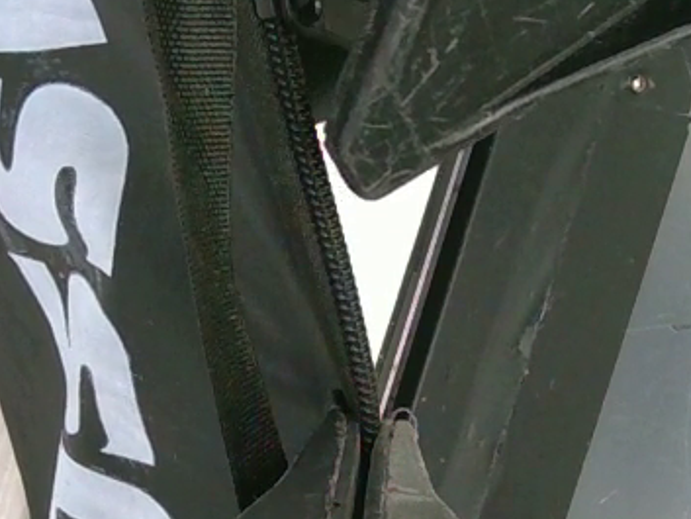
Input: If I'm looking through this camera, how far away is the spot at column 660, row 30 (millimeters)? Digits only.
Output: 125
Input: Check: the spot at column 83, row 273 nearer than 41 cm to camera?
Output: Yes
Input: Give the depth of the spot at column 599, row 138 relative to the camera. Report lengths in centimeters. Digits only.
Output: 41.5
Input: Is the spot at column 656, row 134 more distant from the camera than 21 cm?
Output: Yes
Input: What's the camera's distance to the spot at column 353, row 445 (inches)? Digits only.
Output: 4.9
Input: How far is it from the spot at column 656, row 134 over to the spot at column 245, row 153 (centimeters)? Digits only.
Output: 35.6
